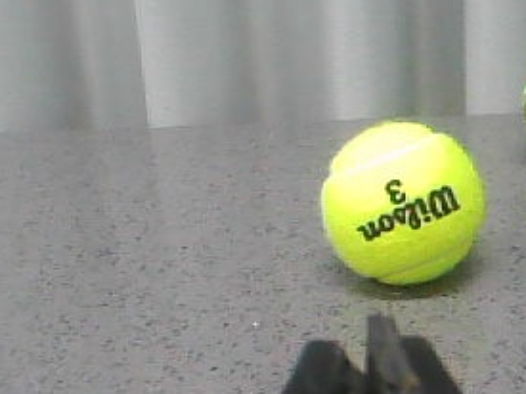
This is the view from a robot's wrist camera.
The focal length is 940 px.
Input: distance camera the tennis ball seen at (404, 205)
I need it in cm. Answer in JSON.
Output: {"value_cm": 36.3}
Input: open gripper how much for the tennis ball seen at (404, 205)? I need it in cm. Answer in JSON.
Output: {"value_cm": 6.4}
